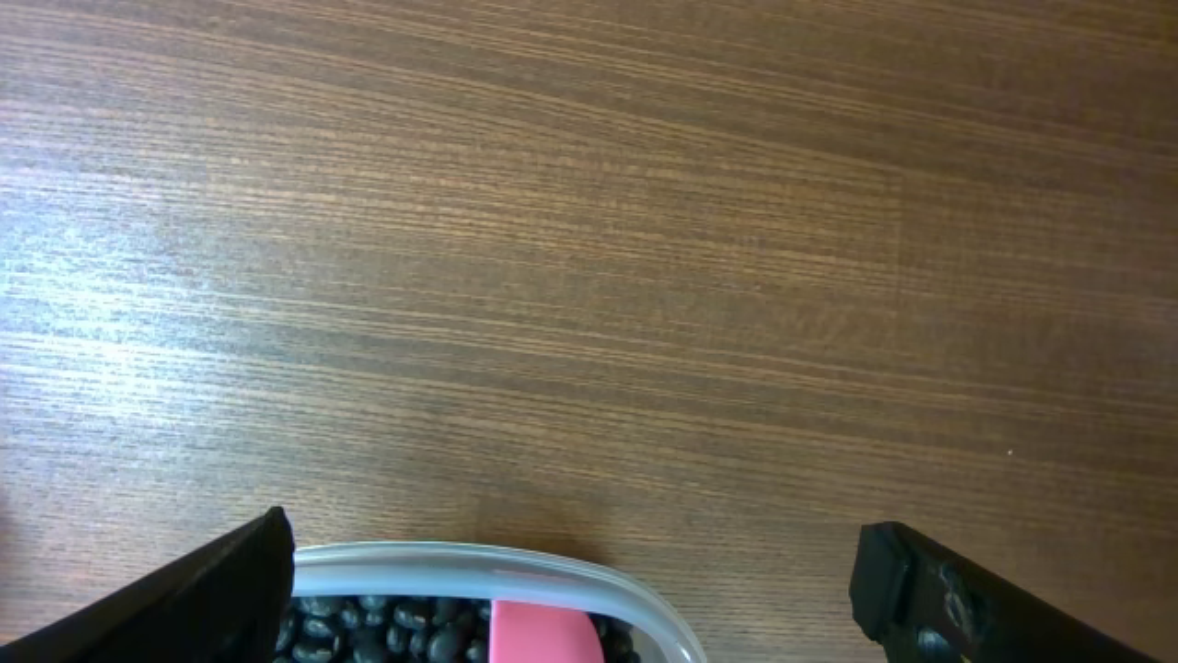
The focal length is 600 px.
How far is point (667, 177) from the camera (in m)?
0.252
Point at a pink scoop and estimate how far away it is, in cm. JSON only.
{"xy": [542, 634], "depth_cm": 17.2}
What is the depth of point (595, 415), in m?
0.243
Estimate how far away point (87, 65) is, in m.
0.241
